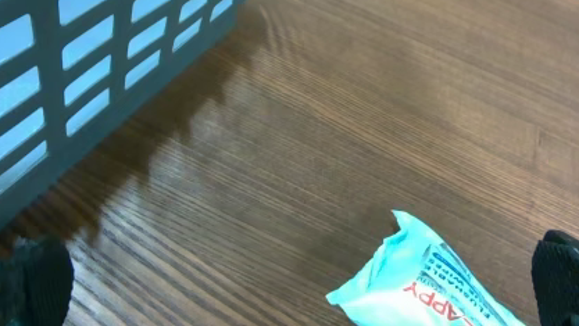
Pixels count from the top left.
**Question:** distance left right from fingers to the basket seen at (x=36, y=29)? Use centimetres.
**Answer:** Roughly 8.3 centimetres left.

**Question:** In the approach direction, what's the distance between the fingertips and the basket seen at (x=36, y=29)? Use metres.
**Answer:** 0.064 metres in the pointing direction.

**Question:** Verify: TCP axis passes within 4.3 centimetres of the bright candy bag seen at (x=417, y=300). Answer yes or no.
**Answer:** No

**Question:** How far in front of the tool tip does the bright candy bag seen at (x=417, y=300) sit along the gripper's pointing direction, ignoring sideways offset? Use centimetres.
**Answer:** Still 6.0 centimetres.

